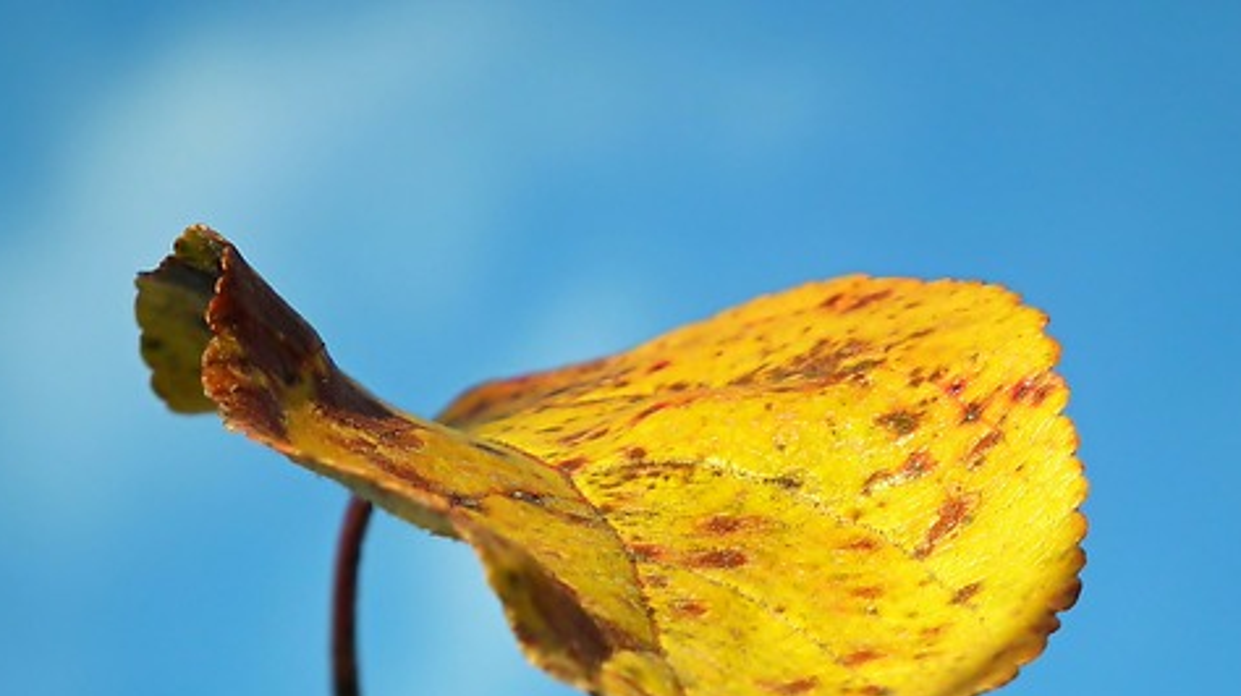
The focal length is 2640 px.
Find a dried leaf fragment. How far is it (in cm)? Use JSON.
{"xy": [713, 503], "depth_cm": 14.6}
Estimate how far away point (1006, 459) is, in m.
0.142
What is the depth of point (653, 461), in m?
0.151
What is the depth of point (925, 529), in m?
0.139
